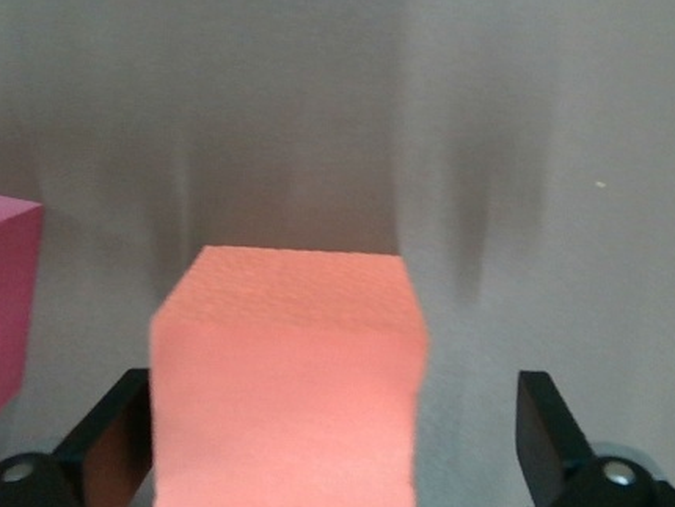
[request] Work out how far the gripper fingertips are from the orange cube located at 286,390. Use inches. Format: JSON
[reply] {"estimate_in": 1.8}
